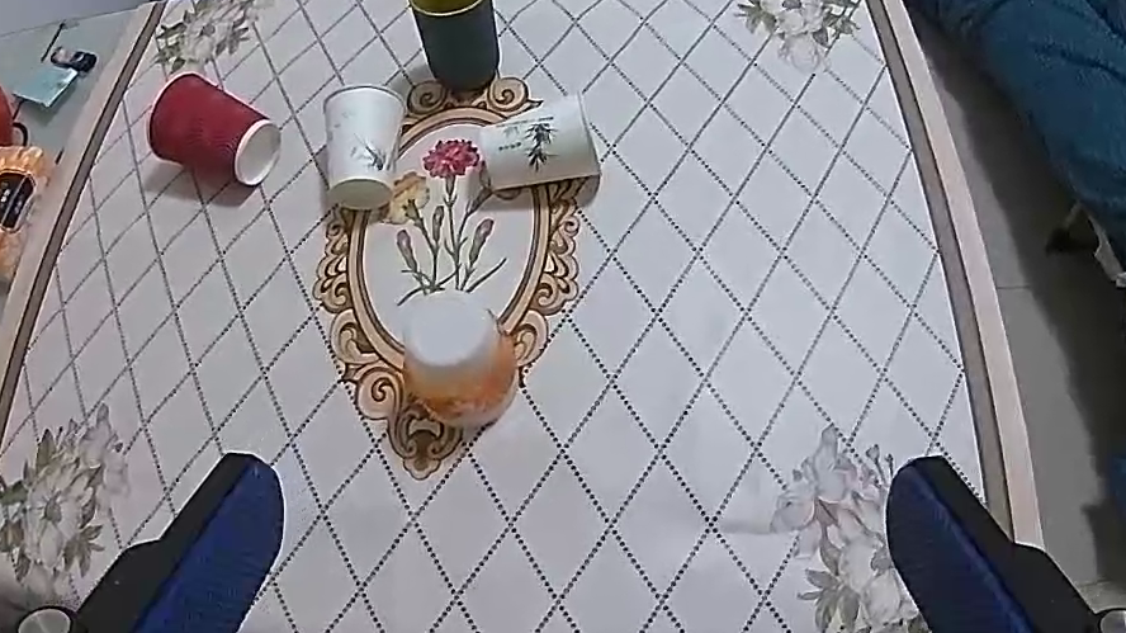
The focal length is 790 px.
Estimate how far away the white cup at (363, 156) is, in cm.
66.4
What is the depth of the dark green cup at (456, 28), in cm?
69.6
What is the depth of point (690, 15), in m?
0.766
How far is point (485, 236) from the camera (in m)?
0.637
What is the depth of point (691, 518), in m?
0.506
